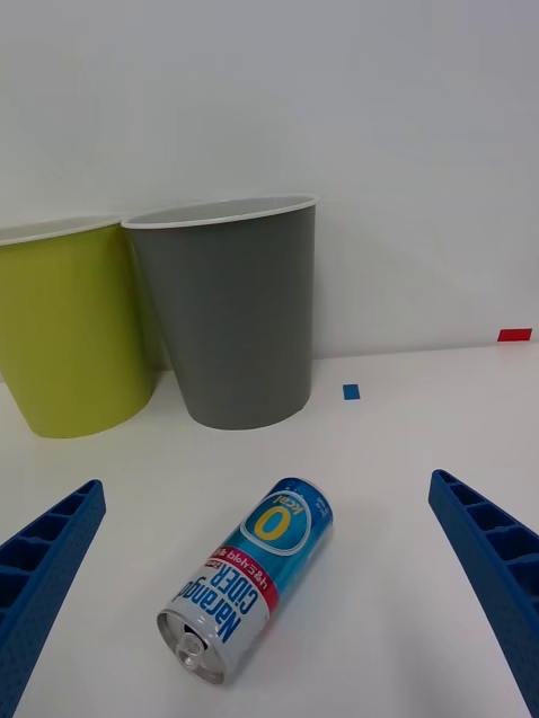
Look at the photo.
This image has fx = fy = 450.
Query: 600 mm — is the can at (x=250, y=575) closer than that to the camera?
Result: Yep.
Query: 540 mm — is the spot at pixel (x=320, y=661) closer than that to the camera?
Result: Yep.
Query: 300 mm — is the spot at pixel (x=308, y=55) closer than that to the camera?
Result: Nope.
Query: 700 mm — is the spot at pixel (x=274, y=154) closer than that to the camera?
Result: Yep.
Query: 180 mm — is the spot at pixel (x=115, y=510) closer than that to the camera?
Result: Nope.
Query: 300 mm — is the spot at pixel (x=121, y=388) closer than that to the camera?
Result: Nope.
